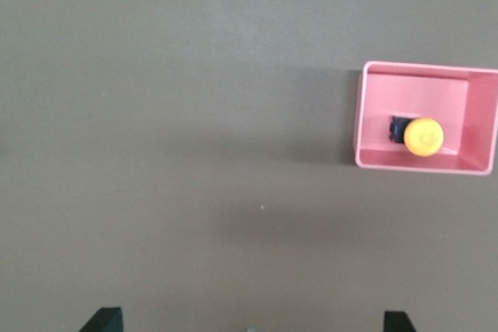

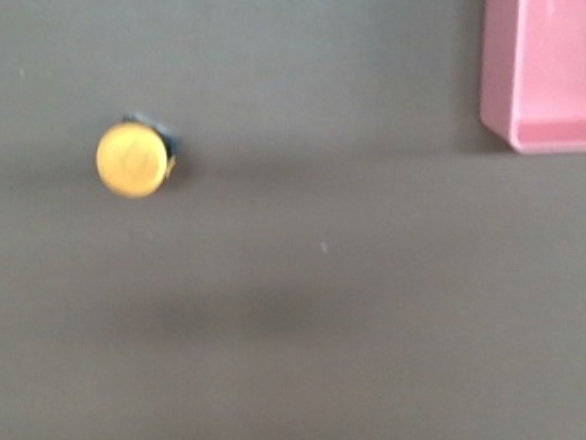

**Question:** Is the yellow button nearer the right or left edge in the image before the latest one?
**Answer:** Right

